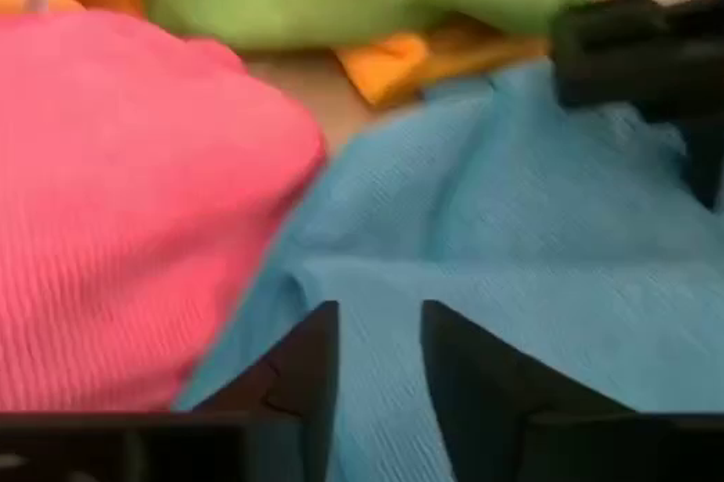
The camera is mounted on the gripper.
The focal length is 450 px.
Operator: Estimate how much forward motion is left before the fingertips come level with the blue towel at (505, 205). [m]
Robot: 0.064
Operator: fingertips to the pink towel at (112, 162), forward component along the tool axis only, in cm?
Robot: 2.4
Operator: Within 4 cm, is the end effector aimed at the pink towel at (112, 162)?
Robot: no
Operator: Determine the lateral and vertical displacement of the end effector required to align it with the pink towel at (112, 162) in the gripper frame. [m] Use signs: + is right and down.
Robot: [-0.074, -0.033]
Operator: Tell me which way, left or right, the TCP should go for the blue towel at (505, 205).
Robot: right
